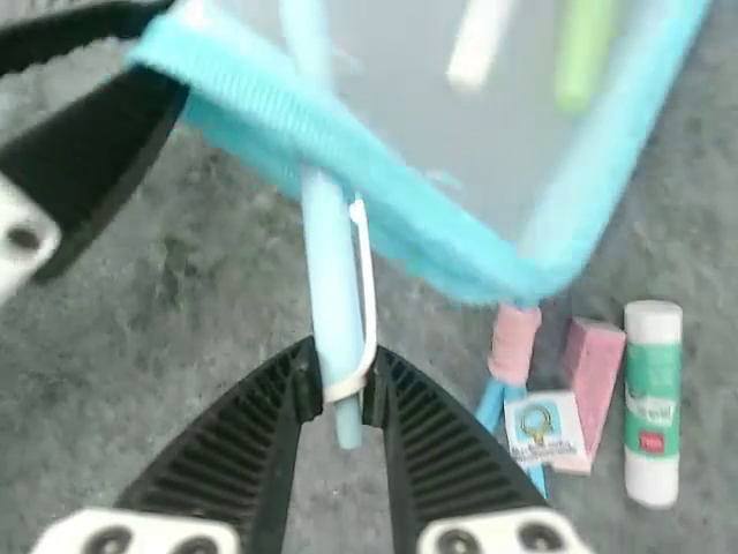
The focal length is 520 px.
1. What is the longest dimension of the glue stick at x=653, y=398? Reply in plain English.
End to end, the glue stick at x=653, y=398 spans about 0.08 m.
2. Quick one: depth of the light blue pen at x=328, y=267? Reply in plain English.
From where the picture was taken, the light blue pen at x=328, y=267 is about 0.12 m away.
3. distance camera the pink eraser at x=594, y=388
Reply in plain English.
In this image, the depth of the pink eraser at x=594, y=388 is roughly 0.20 m.
